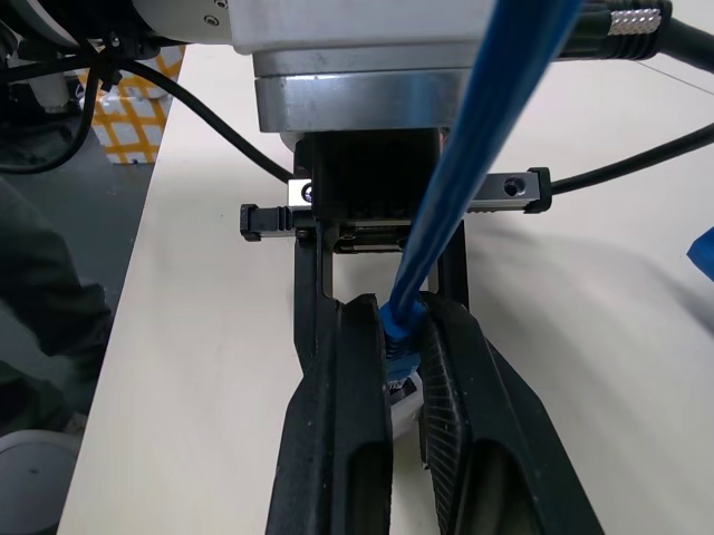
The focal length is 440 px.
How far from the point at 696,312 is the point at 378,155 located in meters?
0.15

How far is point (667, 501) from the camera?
130mm

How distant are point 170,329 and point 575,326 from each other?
170mm

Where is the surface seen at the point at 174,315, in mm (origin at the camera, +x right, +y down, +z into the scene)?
(-80, 22, 196)

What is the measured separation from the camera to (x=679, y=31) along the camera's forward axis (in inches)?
3.57

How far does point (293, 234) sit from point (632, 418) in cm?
13.0

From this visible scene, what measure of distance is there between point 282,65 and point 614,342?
6.27 inches

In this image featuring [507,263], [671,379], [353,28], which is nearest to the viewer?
[353,28]

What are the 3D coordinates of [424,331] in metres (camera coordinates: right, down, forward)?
(0.014, 0.012, 0.084)

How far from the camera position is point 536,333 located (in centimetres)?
17.5

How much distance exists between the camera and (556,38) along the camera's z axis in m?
0.04

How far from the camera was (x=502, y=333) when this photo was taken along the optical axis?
17.6 cm

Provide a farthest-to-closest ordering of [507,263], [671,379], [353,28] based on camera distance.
[507,263]
[671,379]
[353,28]

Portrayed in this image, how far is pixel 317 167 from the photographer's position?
121mm

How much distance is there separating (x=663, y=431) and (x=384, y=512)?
0.424ft

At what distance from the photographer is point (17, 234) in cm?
73.4

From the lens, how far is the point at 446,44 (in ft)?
0.25

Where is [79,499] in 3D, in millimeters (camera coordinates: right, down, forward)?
(-92, 78, 145)

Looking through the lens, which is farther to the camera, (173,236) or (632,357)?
(173,236)

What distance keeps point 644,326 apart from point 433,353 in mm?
140

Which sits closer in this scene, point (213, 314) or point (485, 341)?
point (485, 341)

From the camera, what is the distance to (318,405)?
0.07 metres
